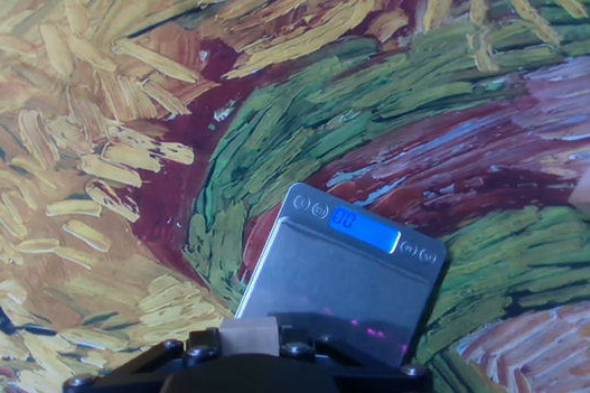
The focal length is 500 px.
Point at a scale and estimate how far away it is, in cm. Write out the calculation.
Position in the image: (347, 272)
Opposite edges: (264, 248), (423, 314)
Span in pixels = sqrt((423 - 264)^2 + (314 - 248)^2) = 172 px
True span: about 10.6 cm
Depth = focal length * true span / span in pixels = 500 * 10.6 / 172 = 30.8 cm
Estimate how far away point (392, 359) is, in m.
0.311
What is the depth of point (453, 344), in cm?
32.1
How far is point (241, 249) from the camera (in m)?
0.327
